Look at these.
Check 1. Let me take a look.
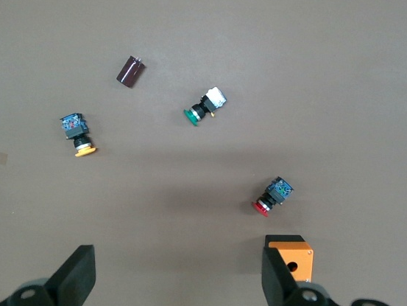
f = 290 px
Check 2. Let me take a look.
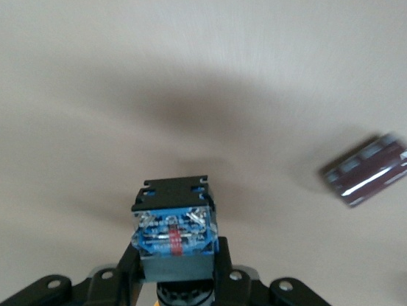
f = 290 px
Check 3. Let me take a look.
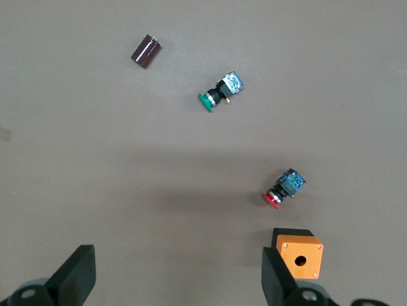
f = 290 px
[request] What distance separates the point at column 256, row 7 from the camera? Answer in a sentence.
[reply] The distance from the camera to the point at column 256, row 7 comes out to 50.6 centimeters.
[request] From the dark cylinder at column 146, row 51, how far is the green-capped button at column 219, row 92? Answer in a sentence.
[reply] The dark cylinder at column 146, row 51 and the green-capped button at column 219, row 92 are 14.8 centimeters apart.
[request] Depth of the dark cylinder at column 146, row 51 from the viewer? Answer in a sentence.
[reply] The dark cylinder at column 146, row 51 is at a depth of 49.6 centimeters.
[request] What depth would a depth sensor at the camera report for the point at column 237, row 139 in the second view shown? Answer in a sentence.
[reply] In camera coordinates, the point at column 237, row 139 in the second view shown has a depth of 20.5 centimeters.
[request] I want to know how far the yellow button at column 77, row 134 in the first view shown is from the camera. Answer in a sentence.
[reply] The yellow button at column 77, row 134 in the first view shown appears at a camera distance of 52.5 centimeters.
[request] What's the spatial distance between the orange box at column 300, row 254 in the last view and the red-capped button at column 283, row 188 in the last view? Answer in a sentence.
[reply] The vector from the orange box at column 300, row 254 in the last view to the red-capped button at column 283, row 188 in the last view has a length of 12.3 centimeters.
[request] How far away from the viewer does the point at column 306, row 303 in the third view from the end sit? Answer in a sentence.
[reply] Measured from the camera, the point at column 306, row 303 in the third view from the end is 10.1 centimeters away.
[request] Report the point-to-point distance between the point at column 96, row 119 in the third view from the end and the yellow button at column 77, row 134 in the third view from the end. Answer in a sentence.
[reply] The estimated distance from the yellow button at column 77, row 134 in the third view from the end to the point at column 96, row 119 in the third view from the end is 4.7 centimeters.
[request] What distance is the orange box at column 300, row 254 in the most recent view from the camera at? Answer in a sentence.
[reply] The distance between the lens and the orange box at column 300, row 254 in the most recent view is 52.8 centimeters.
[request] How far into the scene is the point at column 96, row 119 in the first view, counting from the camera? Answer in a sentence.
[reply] Relative to the camera, the point at column 96, row 119 in the first view sits at a depth of 55.0 centimeters.
